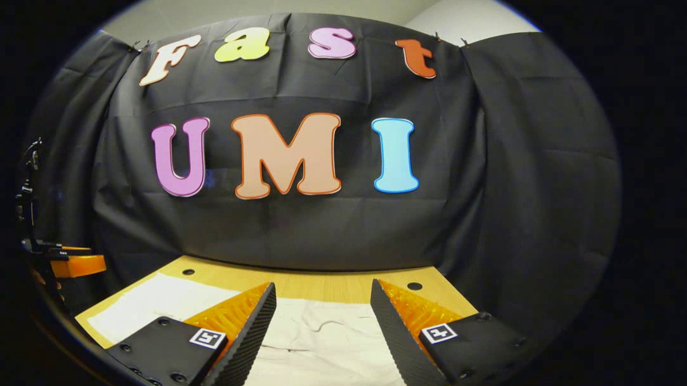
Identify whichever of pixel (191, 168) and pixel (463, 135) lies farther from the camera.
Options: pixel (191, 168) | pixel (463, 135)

pixel (463, 135)

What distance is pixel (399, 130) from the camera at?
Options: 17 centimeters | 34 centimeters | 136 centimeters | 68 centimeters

68 centimeters

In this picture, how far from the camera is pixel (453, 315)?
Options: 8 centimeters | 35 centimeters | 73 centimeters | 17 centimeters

8 centimeters

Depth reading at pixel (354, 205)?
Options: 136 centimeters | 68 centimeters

68 centimeters

